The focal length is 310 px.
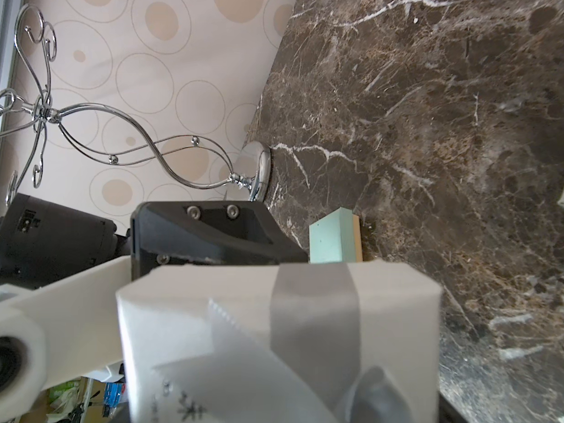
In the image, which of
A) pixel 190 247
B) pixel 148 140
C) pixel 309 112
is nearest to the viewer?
pixel 190 247

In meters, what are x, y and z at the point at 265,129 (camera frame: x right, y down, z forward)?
(-0.031, -0.143, 0.575)

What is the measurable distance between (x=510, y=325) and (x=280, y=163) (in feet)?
1.195

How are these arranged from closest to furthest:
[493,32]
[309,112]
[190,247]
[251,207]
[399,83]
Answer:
1. [190,247]
2. [251,207]
3. [493,32]
4. [399,83]
5. [309,112]

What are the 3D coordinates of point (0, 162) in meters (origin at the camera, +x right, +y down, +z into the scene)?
(-0.514, -0.084, 0.565)

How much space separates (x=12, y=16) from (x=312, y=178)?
0.532m

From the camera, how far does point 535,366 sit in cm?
16.8

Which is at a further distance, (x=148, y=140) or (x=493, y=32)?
(x=148, y=140)

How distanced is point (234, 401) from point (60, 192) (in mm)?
708

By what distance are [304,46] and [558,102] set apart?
401 millimetres

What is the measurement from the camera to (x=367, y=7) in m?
0.384

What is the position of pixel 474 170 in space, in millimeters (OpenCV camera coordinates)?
(139, -28, 222)

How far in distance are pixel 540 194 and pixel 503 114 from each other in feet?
0.199

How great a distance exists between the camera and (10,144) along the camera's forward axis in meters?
0.559

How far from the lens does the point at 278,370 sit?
63 mm

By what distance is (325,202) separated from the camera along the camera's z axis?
0.367 meters

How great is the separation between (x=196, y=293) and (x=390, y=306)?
0.042 m

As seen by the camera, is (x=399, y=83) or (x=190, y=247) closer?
(x=190, y=247)

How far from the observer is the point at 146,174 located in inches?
26.19

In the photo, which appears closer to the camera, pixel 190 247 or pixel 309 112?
pixel 190 247

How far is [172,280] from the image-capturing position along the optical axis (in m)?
0.076

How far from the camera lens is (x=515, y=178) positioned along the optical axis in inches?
7.81

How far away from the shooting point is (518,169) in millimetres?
198
